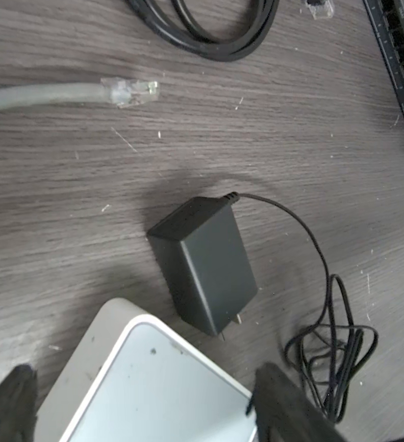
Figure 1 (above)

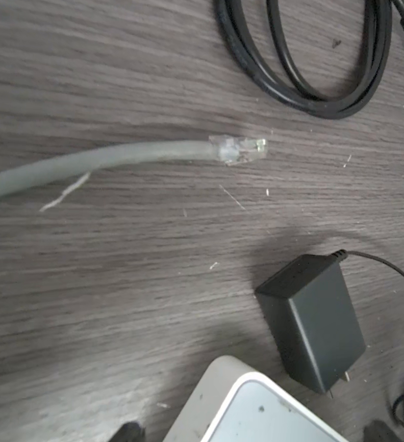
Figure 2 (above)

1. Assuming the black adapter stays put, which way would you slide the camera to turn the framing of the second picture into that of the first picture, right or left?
right
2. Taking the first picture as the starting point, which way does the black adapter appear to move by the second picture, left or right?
right
